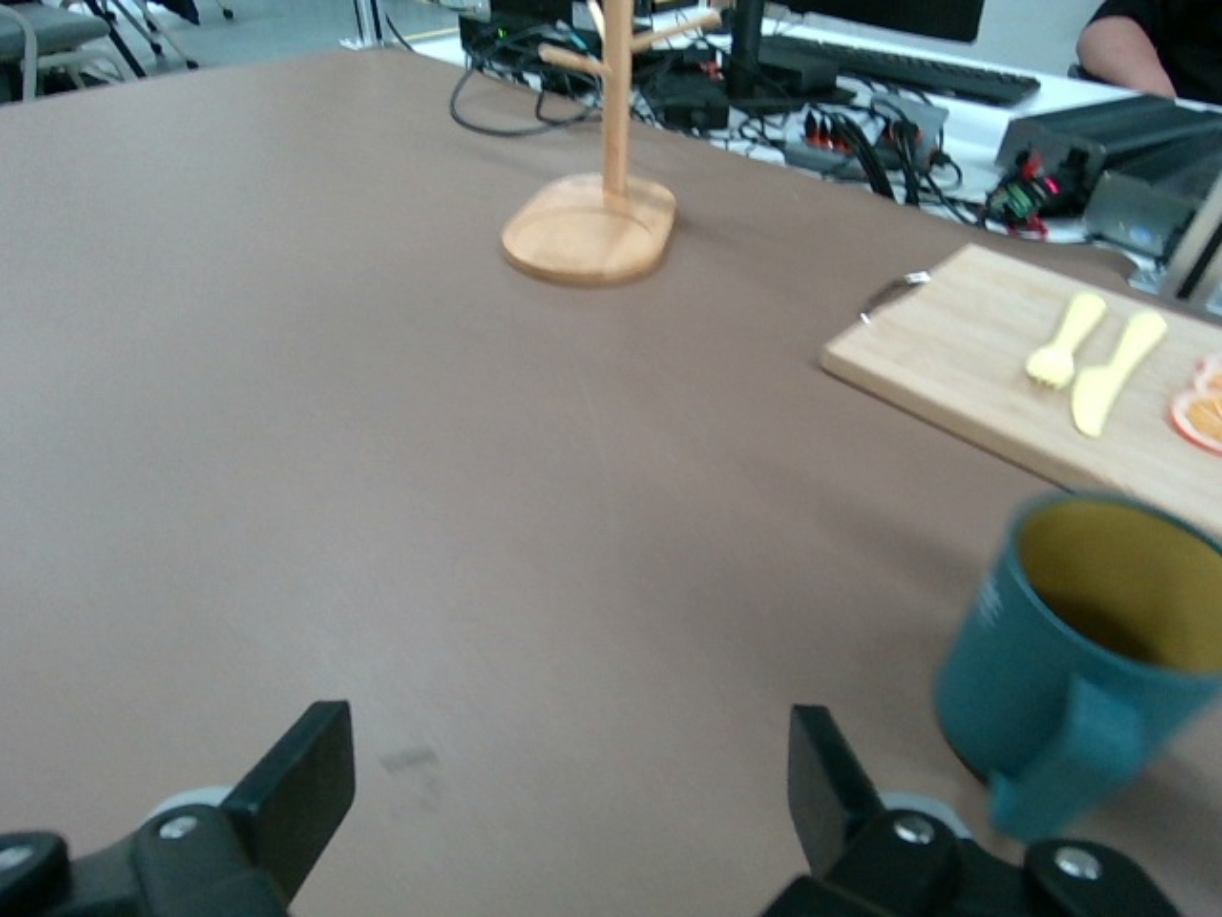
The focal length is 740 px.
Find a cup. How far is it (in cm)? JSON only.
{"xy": [1083, 658], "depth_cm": 22.9}
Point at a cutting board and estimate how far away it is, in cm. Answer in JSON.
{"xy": [944, 352], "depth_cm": 49.9}
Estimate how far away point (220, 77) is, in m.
1.01
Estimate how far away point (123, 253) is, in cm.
61.1
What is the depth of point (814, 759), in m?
0.13
